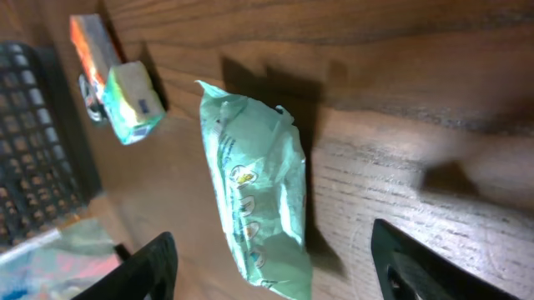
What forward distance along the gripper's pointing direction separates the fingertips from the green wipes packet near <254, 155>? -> Around 3.1 centimetres to go.
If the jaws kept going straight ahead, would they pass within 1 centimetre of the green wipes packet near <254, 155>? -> Nope
